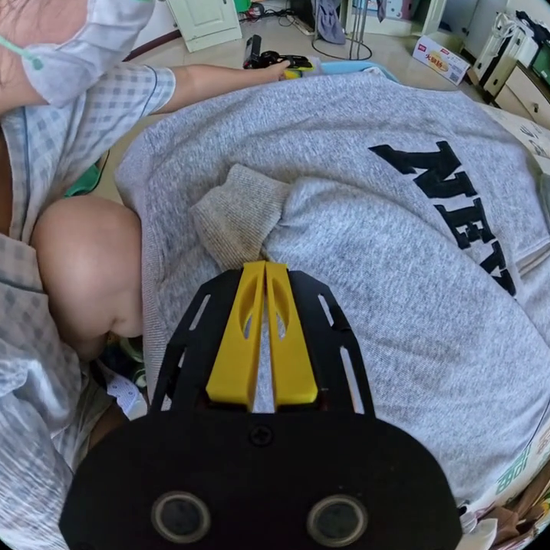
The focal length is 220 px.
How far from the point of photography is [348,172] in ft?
0.98

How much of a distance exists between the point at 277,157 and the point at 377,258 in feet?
0.72

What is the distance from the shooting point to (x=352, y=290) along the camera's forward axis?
0.26m

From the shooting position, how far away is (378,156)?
0.30 metres

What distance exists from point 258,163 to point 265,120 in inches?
4.13

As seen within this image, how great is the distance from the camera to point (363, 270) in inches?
10.29

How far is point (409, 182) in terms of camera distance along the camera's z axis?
0.944 feet

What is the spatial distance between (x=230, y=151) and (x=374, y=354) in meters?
0.37

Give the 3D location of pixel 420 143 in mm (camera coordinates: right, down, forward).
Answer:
(270, -240, 303)

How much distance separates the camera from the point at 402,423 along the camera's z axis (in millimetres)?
212

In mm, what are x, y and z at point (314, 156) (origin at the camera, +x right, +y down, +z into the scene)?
(63, -187, 313)

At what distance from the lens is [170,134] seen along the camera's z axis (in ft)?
1.17

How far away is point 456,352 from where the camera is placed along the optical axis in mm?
230

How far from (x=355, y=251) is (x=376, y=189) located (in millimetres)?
110

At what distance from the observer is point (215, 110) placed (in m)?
0.36

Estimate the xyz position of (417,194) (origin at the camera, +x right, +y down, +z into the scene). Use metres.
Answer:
(0.221, -0.123, 0.281)

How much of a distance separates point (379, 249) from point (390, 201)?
0.08m

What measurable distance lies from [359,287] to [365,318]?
3.9cm
